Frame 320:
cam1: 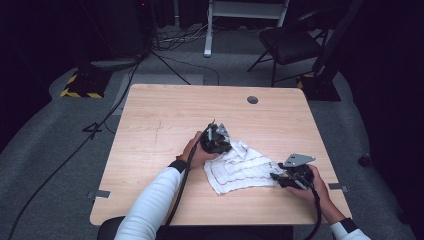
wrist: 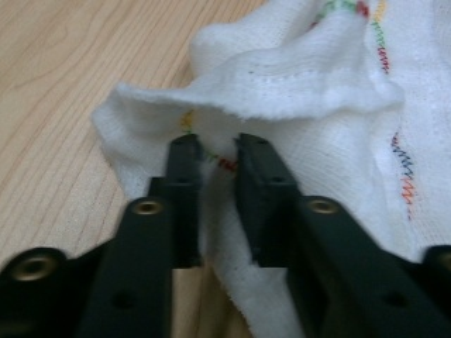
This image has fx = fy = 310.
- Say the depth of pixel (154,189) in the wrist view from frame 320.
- 8.2 cm
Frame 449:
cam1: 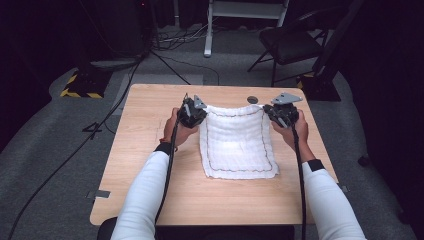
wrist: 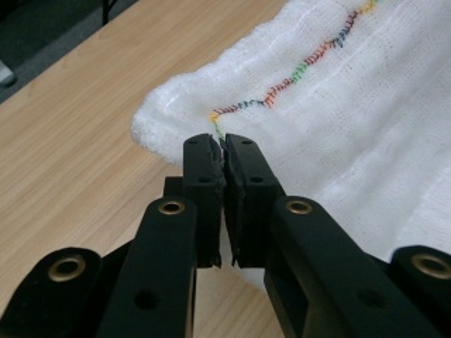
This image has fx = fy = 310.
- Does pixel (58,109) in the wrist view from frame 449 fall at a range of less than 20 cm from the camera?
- No
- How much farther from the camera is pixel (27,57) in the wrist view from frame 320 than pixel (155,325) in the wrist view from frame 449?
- 9.0 cm
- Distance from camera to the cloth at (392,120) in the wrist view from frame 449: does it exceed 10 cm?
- Yes
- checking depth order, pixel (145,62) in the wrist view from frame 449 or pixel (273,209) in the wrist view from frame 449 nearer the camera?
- Pixel (273,209) in the wrist view from frame 449
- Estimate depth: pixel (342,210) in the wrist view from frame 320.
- 7.3 cm
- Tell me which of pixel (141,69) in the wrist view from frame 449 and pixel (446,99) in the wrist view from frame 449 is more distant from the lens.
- Pixel (141,69) in the wrist view from frame 449
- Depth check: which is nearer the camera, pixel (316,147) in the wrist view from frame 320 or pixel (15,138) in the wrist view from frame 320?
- Pixel (316,147) in the wrist view from frame 320
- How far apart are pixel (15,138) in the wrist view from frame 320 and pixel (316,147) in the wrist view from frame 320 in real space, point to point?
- 11.6 cm
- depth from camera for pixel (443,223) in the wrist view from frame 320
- 11.0 cm
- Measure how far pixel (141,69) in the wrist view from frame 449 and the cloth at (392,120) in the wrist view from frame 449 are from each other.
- 20.2 cm
